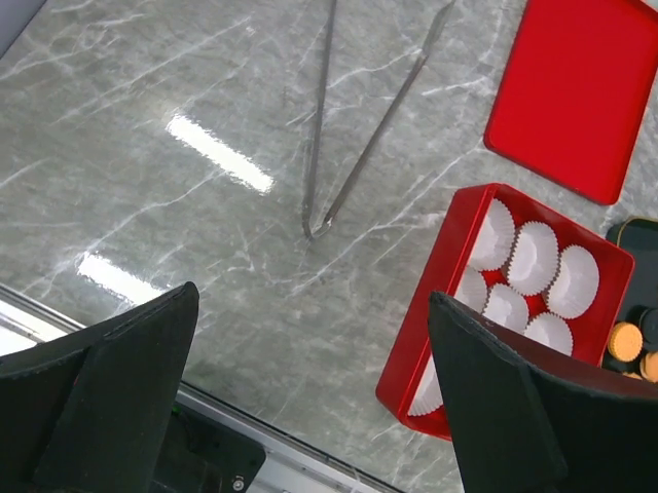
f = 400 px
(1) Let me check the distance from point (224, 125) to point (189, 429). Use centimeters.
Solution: It's about 27.7 cm.
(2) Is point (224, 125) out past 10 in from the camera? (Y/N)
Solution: Y
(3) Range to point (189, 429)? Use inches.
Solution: Approximately 14.1 in.
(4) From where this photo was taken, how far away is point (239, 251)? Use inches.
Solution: Its depth is about 14.9 in.
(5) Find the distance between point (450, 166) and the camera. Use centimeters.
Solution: 43.3 cm.
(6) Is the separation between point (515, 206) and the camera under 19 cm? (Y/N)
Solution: N
